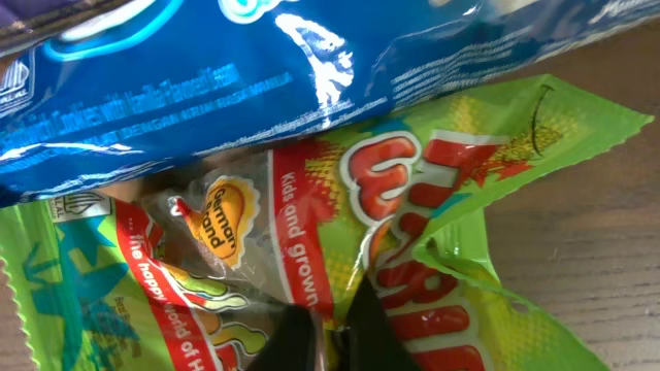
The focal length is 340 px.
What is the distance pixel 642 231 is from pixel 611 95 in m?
0.043

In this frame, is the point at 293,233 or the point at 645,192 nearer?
the point at 293,233

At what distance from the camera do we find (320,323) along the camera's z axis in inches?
3.07

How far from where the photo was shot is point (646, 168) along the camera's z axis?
10.0cm

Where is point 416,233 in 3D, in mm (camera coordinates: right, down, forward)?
(24, 13, 91)

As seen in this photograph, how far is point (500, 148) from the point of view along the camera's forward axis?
0.089m

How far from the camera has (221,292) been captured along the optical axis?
0.314ft

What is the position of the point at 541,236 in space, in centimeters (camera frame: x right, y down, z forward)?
(6.6, 1.6, 10.2)

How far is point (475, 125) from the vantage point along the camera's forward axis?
87 millimetres

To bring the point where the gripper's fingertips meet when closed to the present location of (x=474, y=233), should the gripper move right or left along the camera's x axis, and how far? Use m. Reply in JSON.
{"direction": "right", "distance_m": 0.042}

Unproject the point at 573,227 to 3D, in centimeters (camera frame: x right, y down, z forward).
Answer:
(7.6, 1.3, 10.2)

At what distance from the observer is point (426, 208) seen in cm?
9.1

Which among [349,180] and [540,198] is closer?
[349,180]

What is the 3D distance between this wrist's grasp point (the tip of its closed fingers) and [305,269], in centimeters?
2.2

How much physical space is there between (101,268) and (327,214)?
73mm

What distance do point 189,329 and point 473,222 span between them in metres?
0.088

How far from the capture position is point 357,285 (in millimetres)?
79

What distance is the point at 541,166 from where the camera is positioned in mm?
86

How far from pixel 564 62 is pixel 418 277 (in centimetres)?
7.8

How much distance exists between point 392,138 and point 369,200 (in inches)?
0.63

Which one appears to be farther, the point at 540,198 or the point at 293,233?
the point at 540,198

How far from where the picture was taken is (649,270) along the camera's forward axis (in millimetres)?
102

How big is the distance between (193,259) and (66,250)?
0.038m

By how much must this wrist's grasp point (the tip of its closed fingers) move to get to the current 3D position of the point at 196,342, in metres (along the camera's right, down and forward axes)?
(-0.038, 0.011, 0.002)
